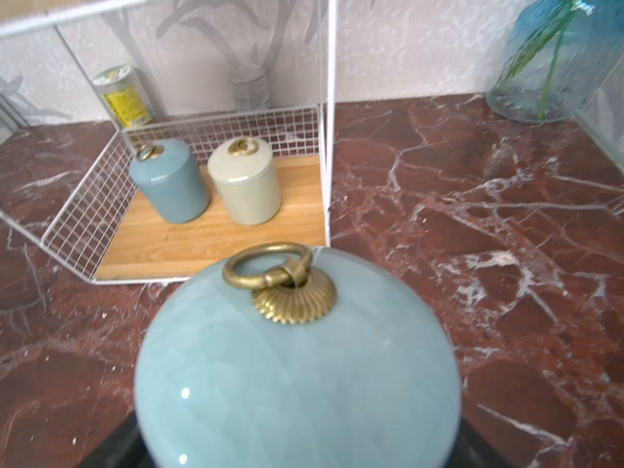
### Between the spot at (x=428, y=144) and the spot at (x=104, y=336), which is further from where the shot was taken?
The spot at (x=428, y=144)

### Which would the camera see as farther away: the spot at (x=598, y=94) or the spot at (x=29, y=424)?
The spot at (x=598, y=94)

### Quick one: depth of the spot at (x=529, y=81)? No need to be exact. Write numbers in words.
Forty-three centimetres

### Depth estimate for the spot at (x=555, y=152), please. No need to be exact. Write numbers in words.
Forty centimetres

